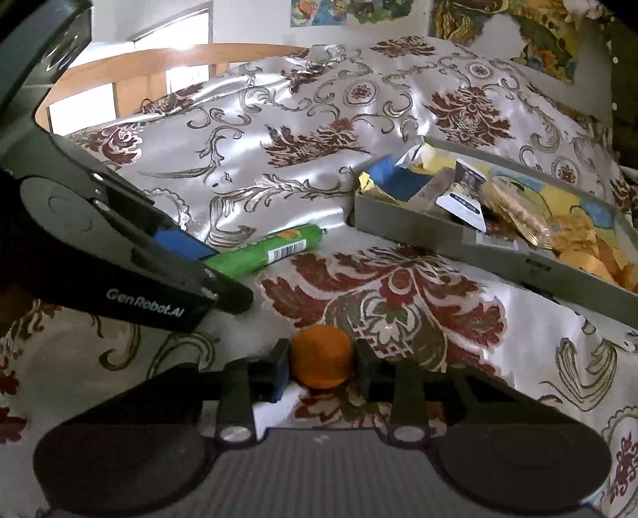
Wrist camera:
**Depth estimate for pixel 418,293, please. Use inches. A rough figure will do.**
7 inches

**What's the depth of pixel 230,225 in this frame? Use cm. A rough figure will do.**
22 centimetres

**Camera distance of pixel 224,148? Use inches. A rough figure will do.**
12 inches

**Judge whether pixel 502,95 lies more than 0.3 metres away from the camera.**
Yes

